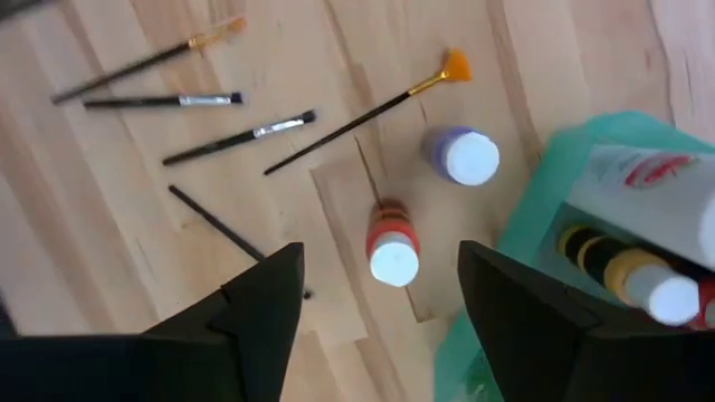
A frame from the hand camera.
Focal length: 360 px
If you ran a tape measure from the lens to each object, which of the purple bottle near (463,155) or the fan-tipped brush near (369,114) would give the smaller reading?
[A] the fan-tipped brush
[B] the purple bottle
B

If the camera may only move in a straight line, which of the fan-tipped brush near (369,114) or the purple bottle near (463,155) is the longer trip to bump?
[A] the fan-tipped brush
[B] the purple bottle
A

